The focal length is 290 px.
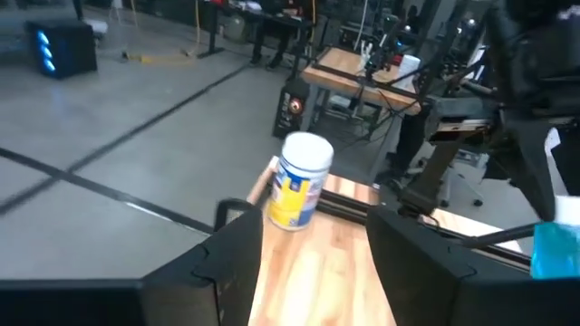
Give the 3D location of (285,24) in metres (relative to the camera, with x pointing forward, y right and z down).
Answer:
(3.907, -0.092, -1.883)

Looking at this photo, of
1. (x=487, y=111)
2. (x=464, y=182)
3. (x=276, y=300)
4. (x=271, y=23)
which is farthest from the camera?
(x=271, y=23)

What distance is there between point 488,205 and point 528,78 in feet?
9.110

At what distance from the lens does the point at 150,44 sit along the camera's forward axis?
423.6 centimetres

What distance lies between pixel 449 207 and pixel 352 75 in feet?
4.366

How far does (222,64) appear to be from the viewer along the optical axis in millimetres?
4198

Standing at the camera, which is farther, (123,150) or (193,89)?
(193,89)

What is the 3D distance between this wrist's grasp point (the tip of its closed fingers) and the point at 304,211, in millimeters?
563

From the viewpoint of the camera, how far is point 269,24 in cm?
407.5

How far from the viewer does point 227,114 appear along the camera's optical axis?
2.989 m

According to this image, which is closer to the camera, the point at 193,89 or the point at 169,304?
the point at 169,304

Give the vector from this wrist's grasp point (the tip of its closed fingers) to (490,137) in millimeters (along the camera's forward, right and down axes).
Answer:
(143, 162, -44)

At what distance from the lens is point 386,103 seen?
5.913 ft

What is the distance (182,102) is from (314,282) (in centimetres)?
283.2

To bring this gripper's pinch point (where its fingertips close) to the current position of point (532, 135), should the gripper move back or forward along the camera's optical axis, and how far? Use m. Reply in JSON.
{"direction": "forward", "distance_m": 0.114}

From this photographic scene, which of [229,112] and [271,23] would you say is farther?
[271,23]

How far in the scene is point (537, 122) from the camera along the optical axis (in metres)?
0.223

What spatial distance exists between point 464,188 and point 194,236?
2.356m

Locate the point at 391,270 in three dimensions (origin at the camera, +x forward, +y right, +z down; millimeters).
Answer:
(86, 29, 31)

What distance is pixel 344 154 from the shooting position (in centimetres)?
256.7

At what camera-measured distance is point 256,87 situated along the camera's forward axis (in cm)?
375.2

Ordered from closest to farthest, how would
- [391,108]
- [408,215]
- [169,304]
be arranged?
[169,304] < [408,215] < [391,108]

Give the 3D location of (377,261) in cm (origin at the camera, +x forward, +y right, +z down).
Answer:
(9.6, 2.8, 3.1)

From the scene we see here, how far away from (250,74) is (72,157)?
2.582 m

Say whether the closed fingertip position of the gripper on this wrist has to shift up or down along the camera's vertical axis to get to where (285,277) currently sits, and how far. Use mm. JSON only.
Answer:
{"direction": "down", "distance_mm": 205}

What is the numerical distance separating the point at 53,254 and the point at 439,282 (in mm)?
1834

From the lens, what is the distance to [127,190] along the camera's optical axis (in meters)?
1.851
